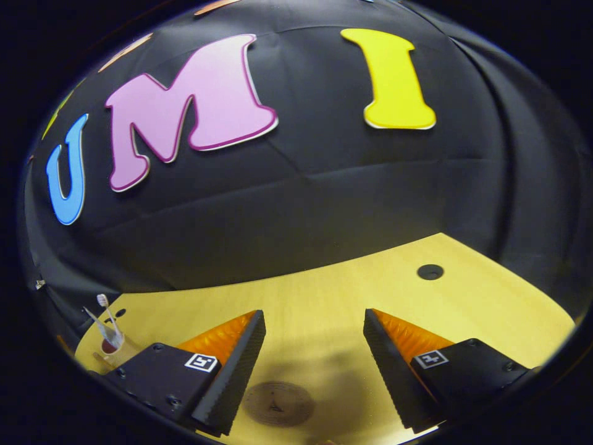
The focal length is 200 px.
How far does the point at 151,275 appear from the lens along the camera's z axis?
1.425 feet

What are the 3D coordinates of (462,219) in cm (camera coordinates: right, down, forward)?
(43.1, -1.4, 38.6)

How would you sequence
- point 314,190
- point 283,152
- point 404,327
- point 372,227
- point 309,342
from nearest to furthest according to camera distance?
point 404,327, point 309,342, point 283,152, point 314,190, point 372,227

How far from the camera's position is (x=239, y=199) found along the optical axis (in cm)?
34.9

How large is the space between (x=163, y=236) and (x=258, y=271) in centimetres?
24.0

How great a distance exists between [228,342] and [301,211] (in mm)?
303

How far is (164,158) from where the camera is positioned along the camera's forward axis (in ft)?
0.93

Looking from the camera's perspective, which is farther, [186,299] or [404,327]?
[186,299]

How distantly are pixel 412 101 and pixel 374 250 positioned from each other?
0.39 m

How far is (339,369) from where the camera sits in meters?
0.18

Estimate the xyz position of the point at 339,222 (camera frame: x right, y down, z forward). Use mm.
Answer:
(86, -1, 390)

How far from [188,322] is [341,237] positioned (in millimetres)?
395

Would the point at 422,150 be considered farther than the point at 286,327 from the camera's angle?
Yes

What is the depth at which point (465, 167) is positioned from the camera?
0.33 m

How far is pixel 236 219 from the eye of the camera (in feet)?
1.21

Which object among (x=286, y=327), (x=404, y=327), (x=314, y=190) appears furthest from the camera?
(x=314, y=190)

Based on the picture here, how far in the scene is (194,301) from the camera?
40.6 cm

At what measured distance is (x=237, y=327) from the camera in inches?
4.52

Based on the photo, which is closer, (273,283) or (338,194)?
(338,194)

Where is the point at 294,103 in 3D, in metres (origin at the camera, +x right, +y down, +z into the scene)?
(-0.005, -0.225, 0.277)

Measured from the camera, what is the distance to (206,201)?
13.45 inches

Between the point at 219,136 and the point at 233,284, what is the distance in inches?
15.09

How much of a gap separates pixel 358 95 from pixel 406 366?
1.313 ft
